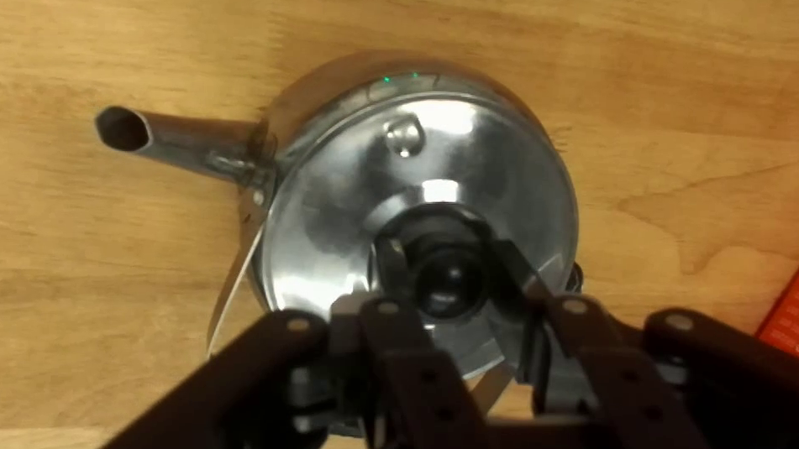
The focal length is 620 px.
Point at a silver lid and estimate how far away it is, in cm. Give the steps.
Location: (431, 141)
Edge pixels: (269, 207), (565, 170)
Apparent size = √((565 - 269)² + (207 - 170)²) = 298 px
Real size ≈ 8.6 cm
Depth = focal length · real size / apparent size = 620 · 8.6 / 298 = 17.9 cm
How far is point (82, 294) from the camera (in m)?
0.253
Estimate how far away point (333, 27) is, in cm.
23.5
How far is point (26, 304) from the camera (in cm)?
25.0
